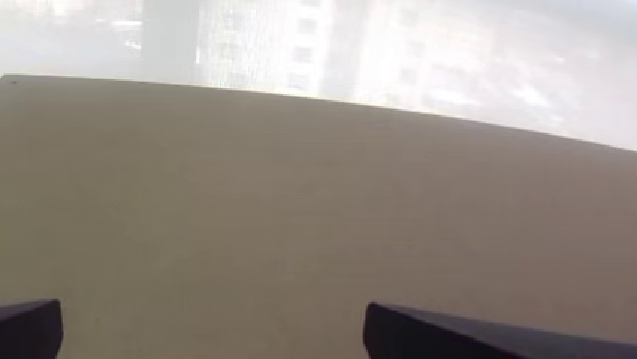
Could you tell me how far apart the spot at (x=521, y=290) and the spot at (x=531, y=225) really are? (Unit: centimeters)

10.2cm

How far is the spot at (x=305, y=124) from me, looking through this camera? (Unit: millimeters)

517mm

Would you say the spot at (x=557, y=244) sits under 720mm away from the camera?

yes

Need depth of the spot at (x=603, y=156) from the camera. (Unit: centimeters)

63.8cm

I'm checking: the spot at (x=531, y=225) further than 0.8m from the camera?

no

